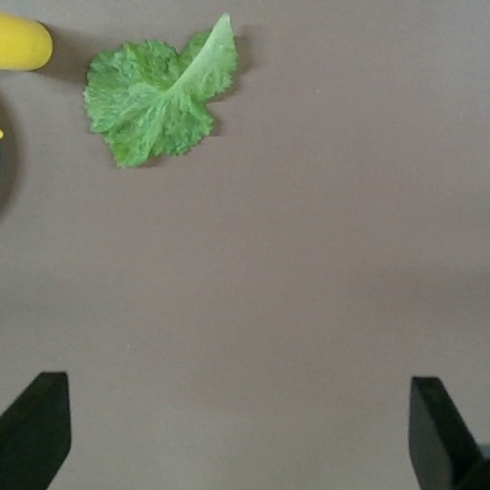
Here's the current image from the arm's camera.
<question>Which side of the green lettuce leaf are the jaws on in the picture, left or right?</question>
<answer>Right.</answer>
<question>In the camera frame, which vertical direction should the end effector take to avoid the green lettuce leaf: down or up?</question>
<answer>Down.</answer>
